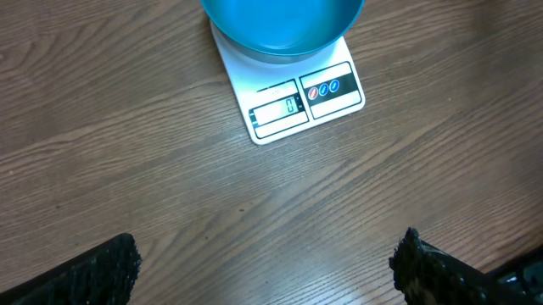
What is the distance between the camera and the spot at (x=443, y=272) in meters? A rough figure will do. Digits only.
0.07
Depth estimate for the spot at (x=249, y=34), please. Answer in meters. A rough figure will do. Digits only.
0.32
How far back from the lens is the spot at (x=423, y=205) in meters? A rough figure will do. Digits only.
0.36
For this image, determine the depth of the spot at (x=458, y=141). Answer in meters. A rough figure will do. Digits only.
0.37
Please report the distance between the lens and the spot at (x=81, y=209). Answer in meters. A rough figure will do. Digits only.
0.32
How far is the spot at (x=458, y=141) to the spot at (x=443, y=272) in meters? A rough figure will do. Digits only.
0.36
